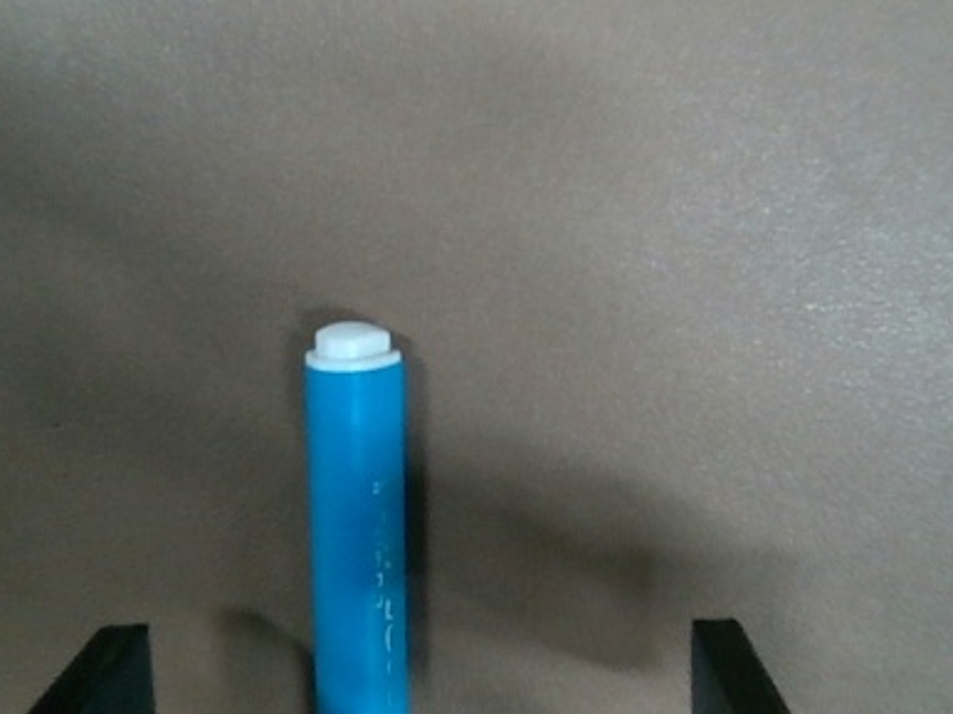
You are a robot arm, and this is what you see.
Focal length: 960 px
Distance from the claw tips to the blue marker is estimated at 0.029 m.
